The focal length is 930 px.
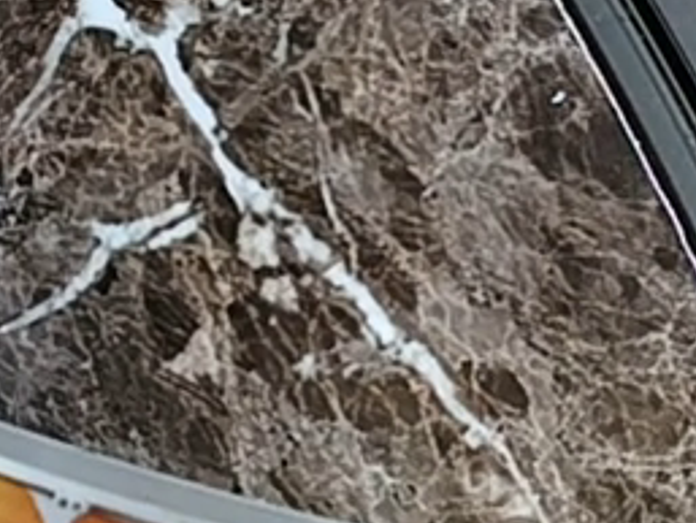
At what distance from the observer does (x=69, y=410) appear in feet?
0.823

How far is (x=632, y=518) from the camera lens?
21.8 cm

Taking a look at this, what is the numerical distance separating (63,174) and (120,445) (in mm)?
78

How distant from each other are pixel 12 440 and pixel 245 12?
6.19 inches

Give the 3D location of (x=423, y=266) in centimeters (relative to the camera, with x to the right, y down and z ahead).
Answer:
(1.9, 0.1, 23.0)

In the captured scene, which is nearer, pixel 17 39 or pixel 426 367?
pixel 426 367

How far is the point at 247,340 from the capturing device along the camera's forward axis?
240mm

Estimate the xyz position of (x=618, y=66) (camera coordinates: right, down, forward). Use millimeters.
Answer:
(68, -46, 220)

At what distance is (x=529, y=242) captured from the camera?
8.84 inches

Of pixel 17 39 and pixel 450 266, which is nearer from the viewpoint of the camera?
pixel 450 266

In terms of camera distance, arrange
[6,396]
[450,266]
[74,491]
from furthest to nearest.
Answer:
[6,396] → [450,266] → [74,491]

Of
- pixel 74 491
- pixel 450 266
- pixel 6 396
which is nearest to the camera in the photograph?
pixel 74 491

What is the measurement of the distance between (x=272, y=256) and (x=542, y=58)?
0.085 metres

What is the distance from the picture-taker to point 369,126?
0.766ft

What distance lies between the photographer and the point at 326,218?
23.6 centimetres

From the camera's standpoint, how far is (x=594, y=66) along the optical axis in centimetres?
22.1

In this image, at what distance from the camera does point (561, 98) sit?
223 mm

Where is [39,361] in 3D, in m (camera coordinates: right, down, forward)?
(-0.086, 0.030, 0.253)

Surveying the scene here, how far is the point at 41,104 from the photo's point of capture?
0.254 metres

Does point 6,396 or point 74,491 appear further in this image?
point 6,396

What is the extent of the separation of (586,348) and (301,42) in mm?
106

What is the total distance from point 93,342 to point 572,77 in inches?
5.70

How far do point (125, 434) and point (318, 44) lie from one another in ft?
0.384
